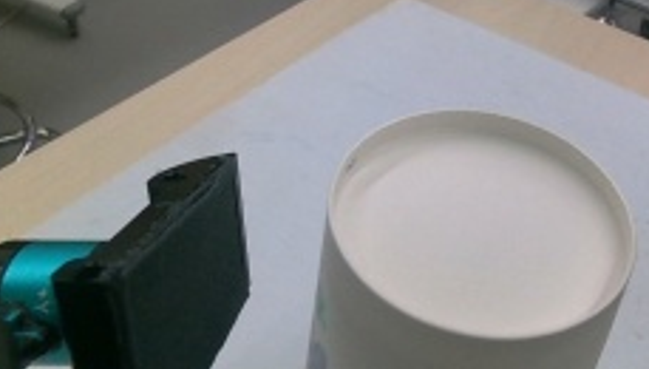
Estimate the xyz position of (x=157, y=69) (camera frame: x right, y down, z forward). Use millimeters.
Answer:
(-382, -269, 1521)

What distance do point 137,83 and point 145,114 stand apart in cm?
110.5

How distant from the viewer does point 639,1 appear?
1630 millimetres

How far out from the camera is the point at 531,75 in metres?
0.436

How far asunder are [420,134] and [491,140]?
0.014 m

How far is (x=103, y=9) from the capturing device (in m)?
1.705

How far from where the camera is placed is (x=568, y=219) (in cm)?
10.7

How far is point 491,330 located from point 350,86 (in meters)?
0.347

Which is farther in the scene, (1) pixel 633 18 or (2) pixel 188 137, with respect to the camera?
(1) pixel 633 18

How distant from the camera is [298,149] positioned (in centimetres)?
38.2

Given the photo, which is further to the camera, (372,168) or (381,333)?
(372,168)

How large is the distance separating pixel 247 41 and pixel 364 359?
0.435 meters

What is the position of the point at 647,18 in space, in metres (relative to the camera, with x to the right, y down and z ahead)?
(0.926, -0.478, 1.642)

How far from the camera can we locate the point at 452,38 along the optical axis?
46.9 cm

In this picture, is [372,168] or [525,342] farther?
[372,168]

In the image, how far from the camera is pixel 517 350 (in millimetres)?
91

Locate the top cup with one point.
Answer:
(466, 313)

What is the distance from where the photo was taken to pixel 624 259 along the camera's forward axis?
0.328 ft
